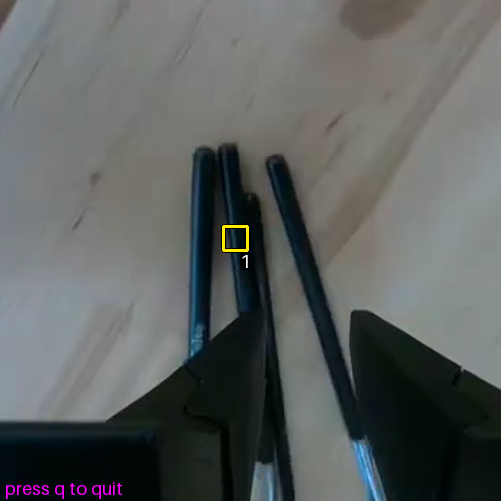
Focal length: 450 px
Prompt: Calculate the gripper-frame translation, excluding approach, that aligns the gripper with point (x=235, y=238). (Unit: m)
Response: left 0.018 m and up 0.019 m

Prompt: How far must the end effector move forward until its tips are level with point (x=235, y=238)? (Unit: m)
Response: 0.015 m

